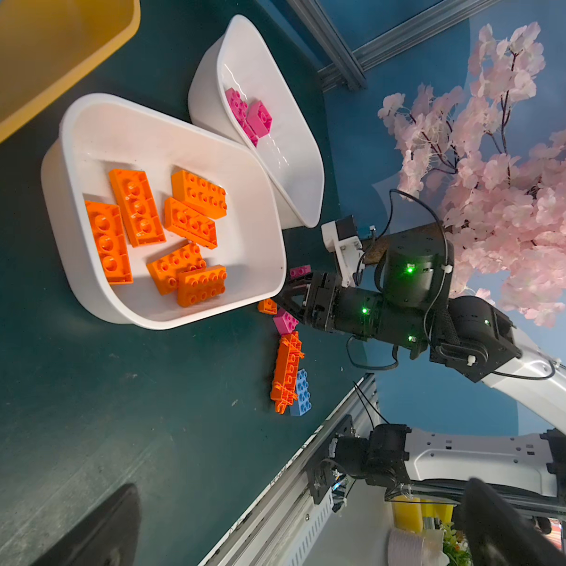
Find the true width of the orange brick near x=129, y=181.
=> About 0.033 m across.
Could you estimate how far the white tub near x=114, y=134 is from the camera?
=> That's 0.259 m.
